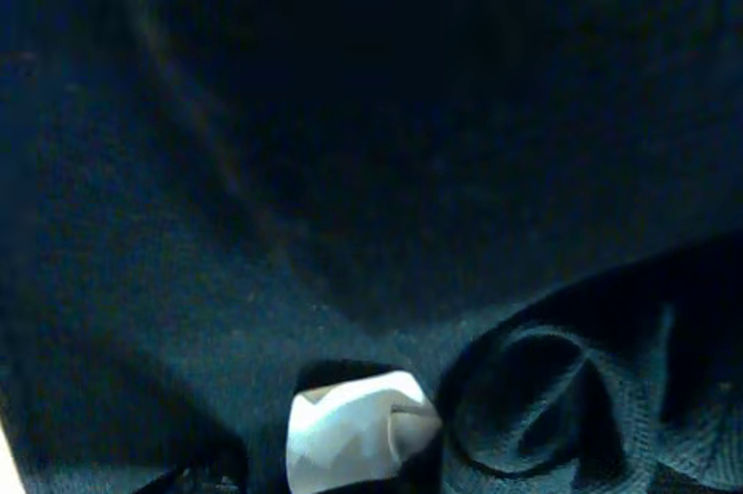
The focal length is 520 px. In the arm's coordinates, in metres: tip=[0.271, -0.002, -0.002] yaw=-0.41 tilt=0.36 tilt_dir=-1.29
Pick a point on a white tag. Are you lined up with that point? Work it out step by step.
White tag: pixel (358, 432)
Where the gripper would land: (442, 469)
Error right in the image ≈ -0.014 m
Error up in the image ≈ 0.009 m
Image right, in the arm's axes = (cos(yaw), sin(yaw)) = (cos(-0.41), sin(-0.41)) = (0.917, -0.399)
Image up, in the arm's axes = (-sin(yaw), cos(yaw)) = (0.399, 0.917)
Move = error right × image right + error up × image up = -0.014 × (0.917, -0.399) + 0.009 × (0.399, 0.917) = (-0.009, 0.014) m
Goal = tip + move = (0.271, -0.002) + (-0.009, 0.014) = (0.262, 0.012) m
Distance to move = √((-0.009)² + 0.014²) = 0.017 m
Lined up (within 0.02 m)? 0.017 < 0.02, so yes
